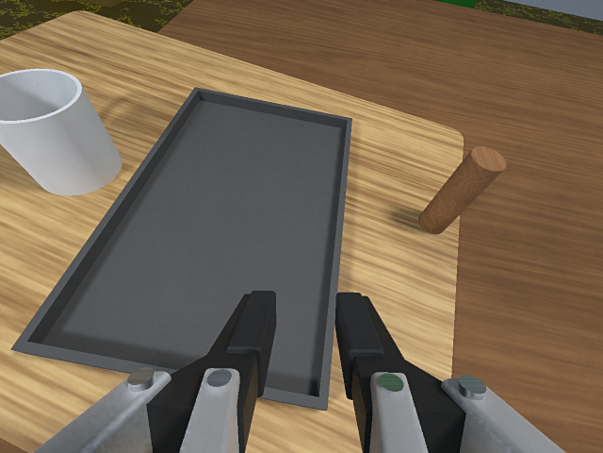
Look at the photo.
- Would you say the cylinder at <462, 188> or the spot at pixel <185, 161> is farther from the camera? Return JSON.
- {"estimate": "spot at pixel <185, 161>"}
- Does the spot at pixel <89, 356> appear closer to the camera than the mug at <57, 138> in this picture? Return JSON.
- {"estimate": true}
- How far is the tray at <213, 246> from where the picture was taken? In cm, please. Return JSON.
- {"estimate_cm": 23.7}
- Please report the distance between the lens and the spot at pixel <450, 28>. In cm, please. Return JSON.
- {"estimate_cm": 59.2}
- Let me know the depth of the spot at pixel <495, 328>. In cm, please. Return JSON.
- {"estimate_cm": 23.1}
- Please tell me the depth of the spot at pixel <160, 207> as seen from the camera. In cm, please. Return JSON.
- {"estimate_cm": 25.3}
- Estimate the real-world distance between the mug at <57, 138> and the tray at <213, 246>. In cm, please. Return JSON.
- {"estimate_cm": 14.0}
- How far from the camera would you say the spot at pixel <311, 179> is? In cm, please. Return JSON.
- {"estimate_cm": 29.3}
